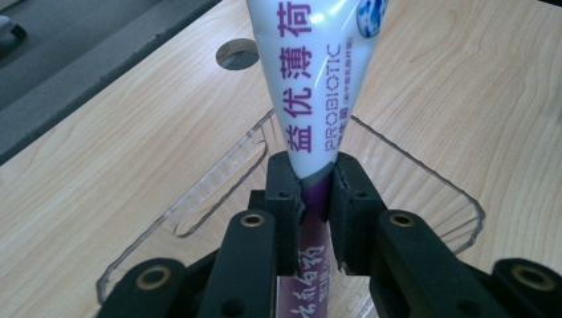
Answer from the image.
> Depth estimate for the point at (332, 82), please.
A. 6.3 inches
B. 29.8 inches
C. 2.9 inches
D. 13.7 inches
C
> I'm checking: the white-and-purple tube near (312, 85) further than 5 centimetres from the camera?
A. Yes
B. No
A
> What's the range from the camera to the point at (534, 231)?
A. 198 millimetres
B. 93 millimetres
A
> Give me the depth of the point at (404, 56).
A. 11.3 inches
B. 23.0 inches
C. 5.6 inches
A
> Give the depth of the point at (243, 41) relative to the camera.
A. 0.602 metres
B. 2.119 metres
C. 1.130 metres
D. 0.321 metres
D
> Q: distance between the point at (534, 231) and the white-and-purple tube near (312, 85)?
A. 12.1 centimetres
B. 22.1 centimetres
B
